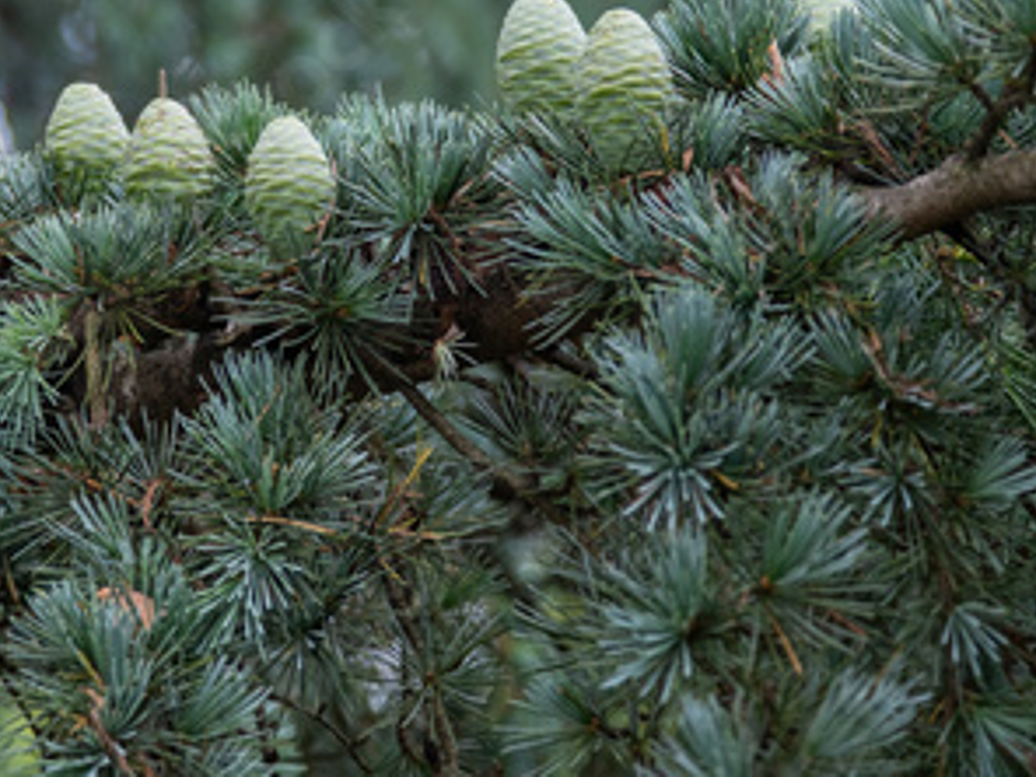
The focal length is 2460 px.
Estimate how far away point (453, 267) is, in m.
1.107
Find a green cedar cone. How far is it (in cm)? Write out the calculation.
Pixel: (624, 92)
Edges: (621, 12), (628, 169)
Size in the image = √((628 − 621)² + (169 − 12)²) = 157 px
Actual size ≈ 7.2 cm
Depth = focal length × actual size ÷ size in the image = 2460 × 7.2 ÷ 157 = 112.8 cm
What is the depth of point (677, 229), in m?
1.047
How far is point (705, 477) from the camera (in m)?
0.978
